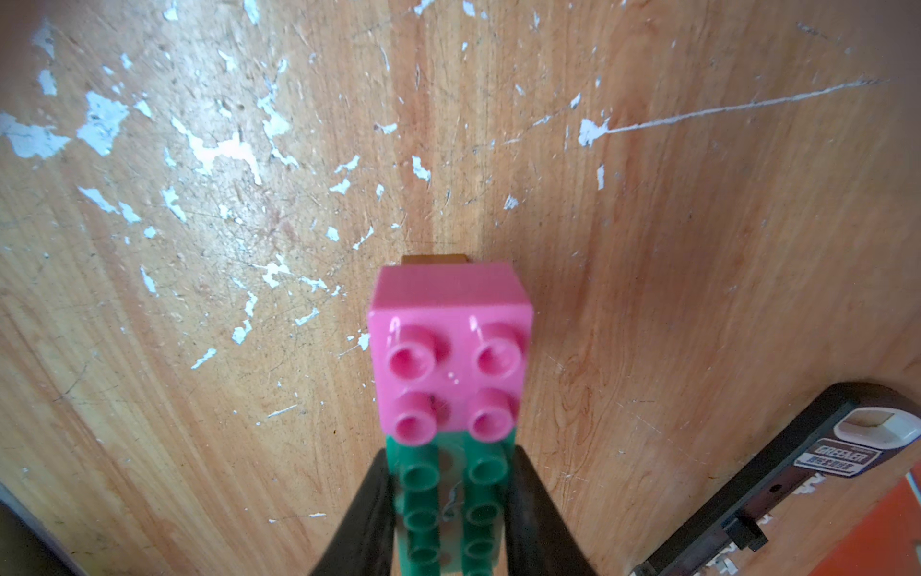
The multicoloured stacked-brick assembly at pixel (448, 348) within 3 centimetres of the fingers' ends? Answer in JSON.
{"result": false}
